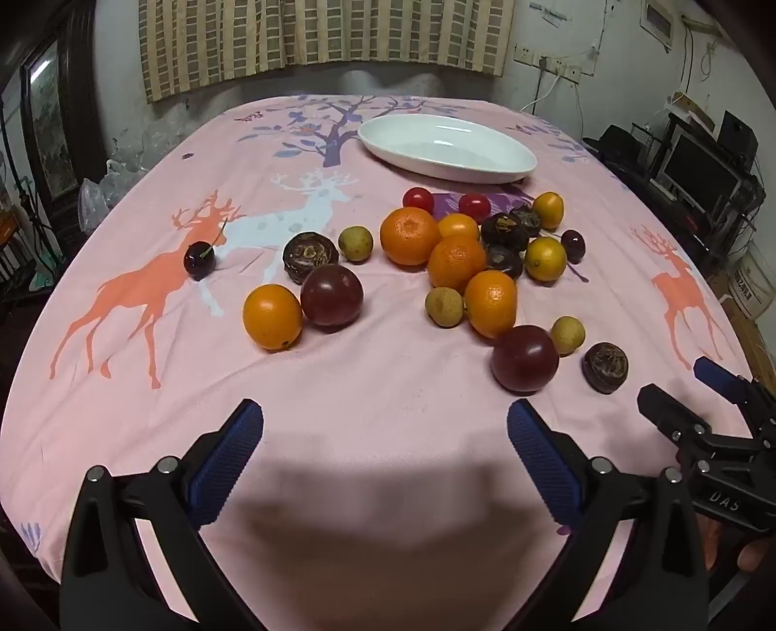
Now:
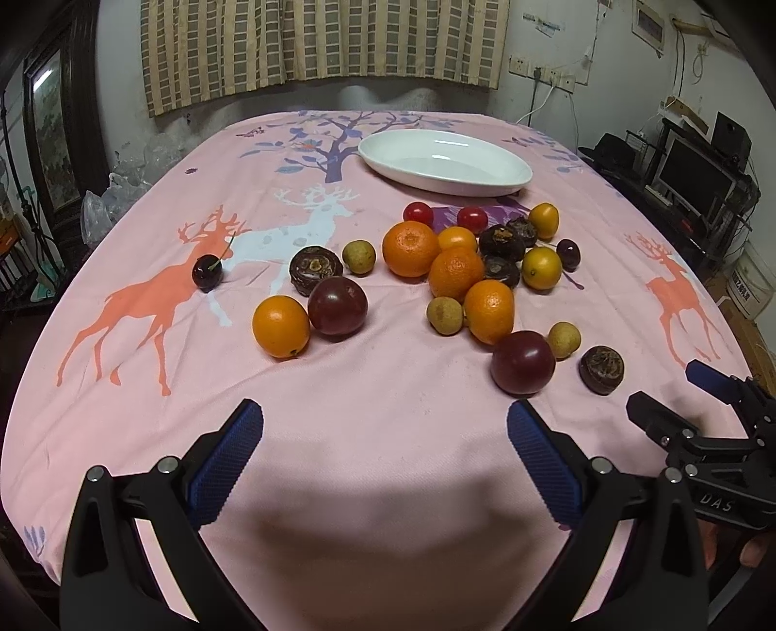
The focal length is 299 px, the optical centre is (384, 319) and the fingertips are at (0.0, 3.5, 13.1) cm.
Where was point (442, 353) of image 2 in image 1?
[440, 347]
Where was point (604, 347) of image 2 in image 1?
[608, 344]
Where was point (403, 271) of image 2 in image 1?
[402, 259]
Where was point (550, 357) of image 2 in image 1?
[554, 354]
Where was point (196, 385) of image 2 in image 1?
[186, 377]
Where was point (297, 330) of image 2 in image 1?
[289, 321]
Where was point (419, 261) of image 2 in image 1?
[418, 249]
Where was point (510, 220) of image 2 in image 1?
[513, 208]
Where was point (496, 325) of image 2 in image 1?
[498, 318]
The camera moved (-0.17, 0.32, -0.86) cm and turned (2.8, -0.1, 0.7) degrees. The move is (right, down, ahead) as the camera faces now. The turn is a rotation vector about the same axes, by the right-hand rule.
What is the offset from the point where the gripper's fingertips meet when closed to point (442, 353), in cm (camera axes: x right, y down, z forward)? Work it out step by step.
Match in image 1: (440, 347)
Lens distortion: small
Without the rotation = (440, 347) rotated by (-2.8, 0.1, -0.7) degrees = (441, 361)
Disparity in y = 361 - 353 = 8 px, too small to triangulate
Depth: about 19.2 cm
Right of the camera = (x - centre x) * depth / focal length = (442 - 384) * 19.2 / 299 = 3.7 cm
Down from the camera = (y - centre y) * depth / focal length = (353 - 319) * 19.2 / 299 = 2.2 cm
From the fingertips = (right, down, depth) - fingertips = (3.7, 2.2, 19.2) - (0.0, 3.5, 13.1) = (3.7, -1.3, 6.1) cm
Would closing now pinch that exact spot? no
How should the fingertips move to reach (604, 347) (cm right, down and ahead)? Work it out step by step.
Match in image 1: (608, 344)
Lens distortion: too large to triangulate
Depth: about 17.7 cm
Right of the camera: about 16.4 cm
Down from the camera: about 2.1 cm
From the fingertips = (right, down, depth) - fingertips = (16.4, 2.1, 17.7) - (0.0, 3.5, 13.1) = (16.4, -1.4, 4.6) cm
Would closing now pinch that exact spot? no
